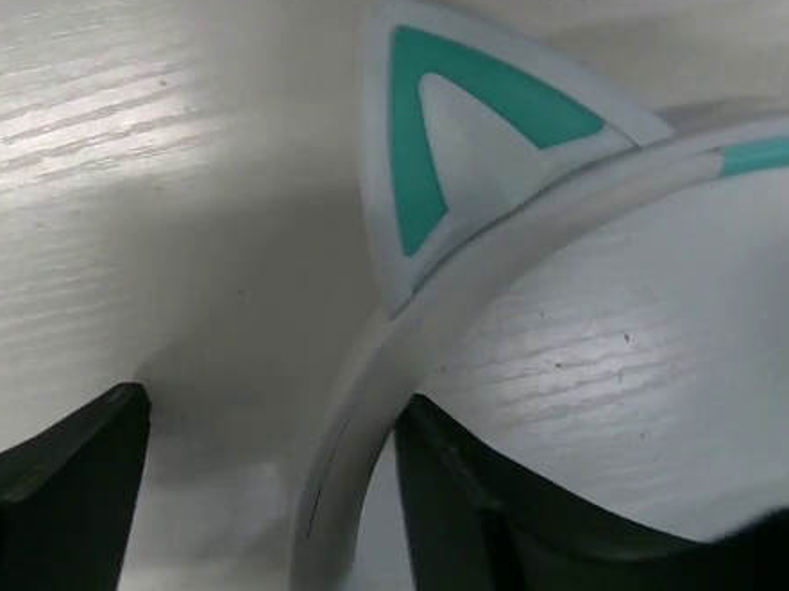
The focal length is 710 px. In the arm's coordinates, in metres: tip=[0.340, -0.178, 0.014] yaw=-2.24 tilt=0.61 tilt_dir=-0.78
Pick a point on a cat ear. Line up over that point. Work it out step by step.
Cat ear: pixel (476, 113)
Going straight down, the gripper lands at: (266, 401)
Error right in the picture ≈ 0.032 m
Error up in the picture ≈ 0.059 m
Picture right, in the arm's axes = (cos(yaw), sin(yaw)) = (cos(-2.24), sin(-2.24)) = (-0.620, -0.784)
Picture up, in the arm's axes = (-sin(yaw), cos(yaw)) = (0.784, -0.620)
Move = error right · picture right + error up · picture up = 0.032 · (-0.620, -0.784) + 0.059 · (0.784, -0.620) = (0.026, -0.062) m
New position = tip + move = (0.340, -0.178) + (0.026, -0.062) = (0.366, -0.240) m
Distance to move = √(0.026² + (-0.062)²) = 0.067 m
Lined up before the move (within 0.02 m)? 0.067 ≥ 0.02, so no
